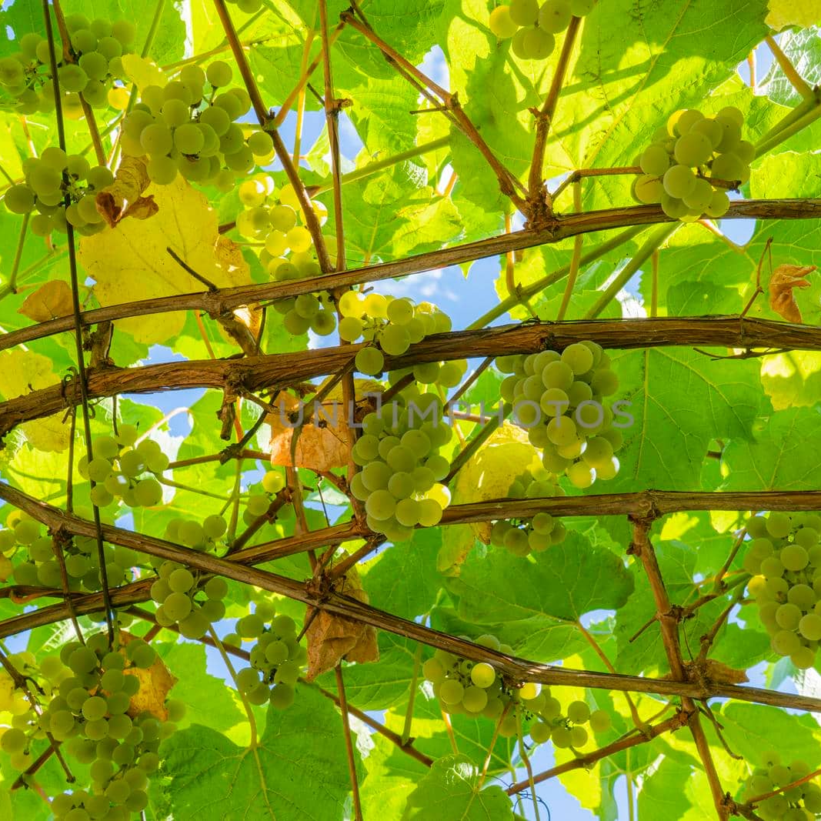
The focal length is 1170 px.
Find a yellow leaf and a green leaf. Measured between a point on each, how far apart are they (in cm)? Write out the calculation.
Yellow leaf: at (151, 260), depth ≈ 76.0 cm
Green leaf: at (679, 414), depth ≈ 94.1 cm
Offset across the image ≈ 39.1 cm
Depth offset = 94.1 − 76.0 = 18.1 cm
Distance = √(offset across the image² + depth offset²) = √(39.1² + 18.1²) = 43.1 cm
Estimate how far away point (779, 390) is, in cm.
95.7
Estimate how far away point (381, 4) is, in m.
0.82
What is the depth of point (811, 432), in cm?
91.6
